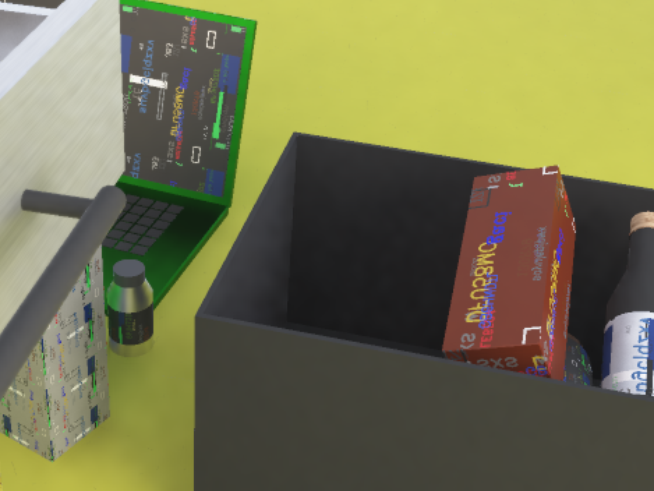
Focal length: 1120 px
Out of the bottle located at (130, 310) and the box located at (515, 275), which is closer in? the box
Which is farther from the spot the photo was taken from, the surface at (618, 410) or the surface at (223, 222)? the surface at (223, 222)
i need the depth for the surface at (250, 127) 152.1 cm
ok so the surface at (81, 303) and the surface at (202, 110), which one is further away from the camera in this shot the surface at (202, 110)
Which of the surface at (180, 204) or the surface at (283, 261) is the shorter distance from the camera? the surface at (283, 261)
